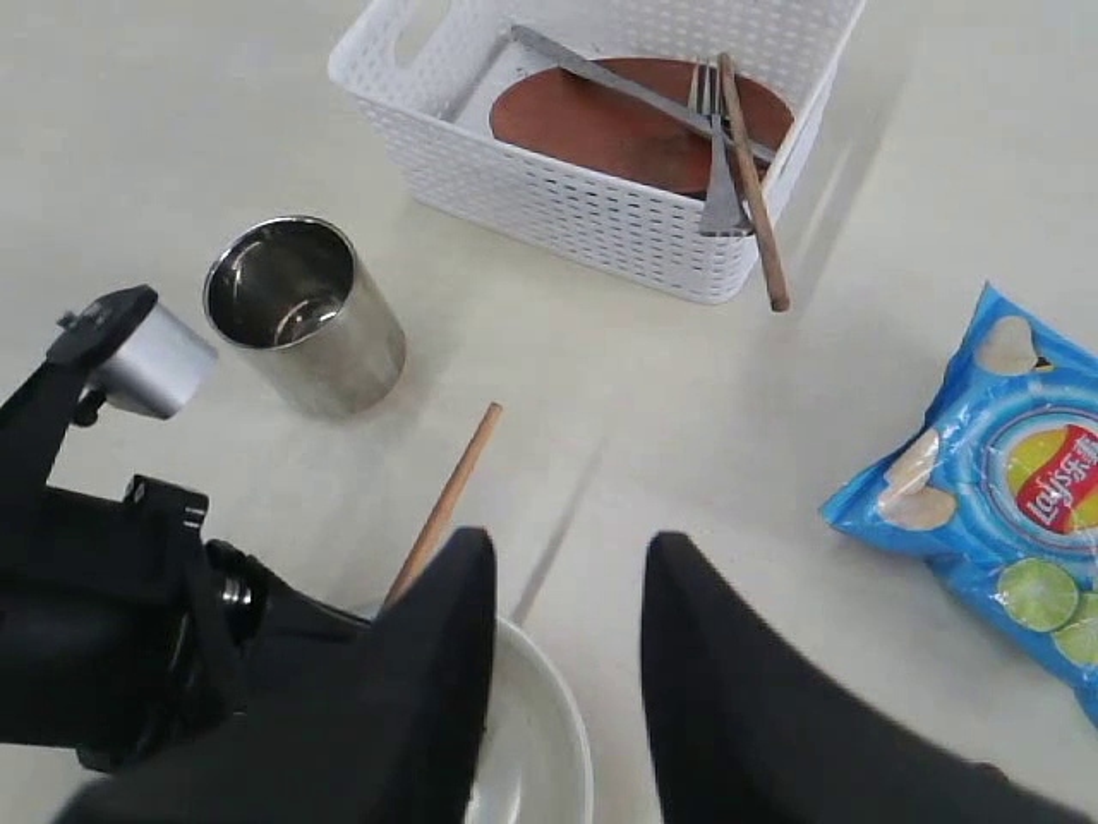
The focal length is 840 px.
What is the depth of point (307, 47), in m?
0.539
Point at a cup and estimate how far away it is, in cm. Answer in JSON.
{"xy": [292, 296], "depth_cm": 39.7}
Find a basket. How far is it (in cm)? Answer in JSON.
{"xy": [630, 230], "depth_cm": 37.7}
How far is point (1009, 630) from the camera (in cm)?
31.1
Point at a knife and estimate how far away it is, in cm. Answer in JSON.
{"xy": [561, 55], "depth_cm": 46.8}
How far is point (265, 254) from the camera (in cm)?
37.7
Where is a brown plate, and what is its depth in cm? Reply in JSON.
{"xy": [558, 115], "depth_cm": 43.4}
